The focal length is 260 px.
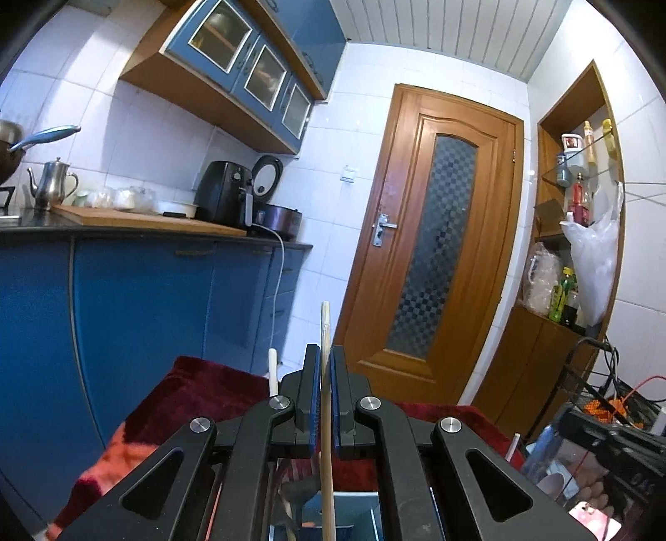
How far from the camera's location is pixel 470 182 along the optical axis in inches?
46.78

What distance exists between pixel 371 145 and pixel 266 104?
2.141 feet

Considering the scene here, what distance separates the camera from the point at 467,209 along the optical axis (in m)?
1.214

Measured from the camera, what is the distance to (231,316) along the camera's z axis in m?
0.931

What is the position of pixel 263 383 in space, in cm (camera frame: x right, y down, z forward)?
(-10.4, 16.0, 38.7)

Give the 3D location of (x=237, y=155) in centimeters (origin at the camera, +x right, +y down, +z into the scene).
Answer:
(-53.3, -76.8, 131.9)

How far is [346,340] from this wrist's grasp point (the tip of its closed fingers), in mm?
1354

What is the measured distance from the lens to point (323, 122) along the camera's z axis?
1380 millimetres

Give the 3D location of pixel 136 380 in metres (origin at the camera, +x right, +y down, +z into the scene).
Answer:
(-0.518, 0.261, 0.520)

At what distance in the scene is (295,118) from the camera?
1241 mm

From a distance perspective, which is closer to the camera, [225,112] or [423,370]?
[225,112]

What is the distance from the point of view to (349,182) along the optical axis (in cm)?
138.5

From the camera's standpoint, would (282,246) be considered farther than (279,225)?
No

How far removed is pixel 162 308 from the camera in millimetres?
584

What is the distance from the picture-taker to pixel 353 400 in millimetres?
82

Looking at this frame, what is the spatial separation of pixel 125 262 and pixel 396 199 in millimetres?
1258

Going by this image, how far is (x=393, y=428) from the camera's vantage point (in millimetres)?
66

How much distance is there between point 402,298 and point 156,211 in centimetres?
123.6

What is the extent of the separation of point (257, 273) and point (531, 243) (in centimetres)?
136.0

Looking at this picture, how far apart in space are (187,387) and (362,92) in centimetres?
173.5

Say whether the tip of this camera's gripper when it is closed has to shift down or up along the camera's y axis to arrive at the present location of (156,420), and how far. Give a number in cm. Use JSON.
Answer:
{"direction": "down", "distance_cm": 12.9}

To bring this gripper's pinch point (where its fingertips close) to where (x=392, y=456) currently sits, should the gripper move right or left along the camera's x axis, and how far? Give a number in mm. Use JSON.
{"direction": "right", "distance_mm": 17}

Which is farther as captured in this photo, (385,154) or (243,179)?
(385,154)

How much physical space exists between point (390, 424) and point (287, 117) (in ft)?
4.777

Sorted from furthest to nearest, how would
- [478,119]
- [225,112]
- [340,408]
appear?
[478,119] > [225,112] > [340,408]

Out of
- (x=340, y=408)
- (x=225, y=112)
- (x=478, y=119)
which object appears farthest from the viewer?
(x=478, y=119)

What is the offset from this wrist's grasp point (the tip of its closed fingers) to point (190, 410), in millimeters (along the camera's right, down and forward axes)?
(-177, 128, 140)
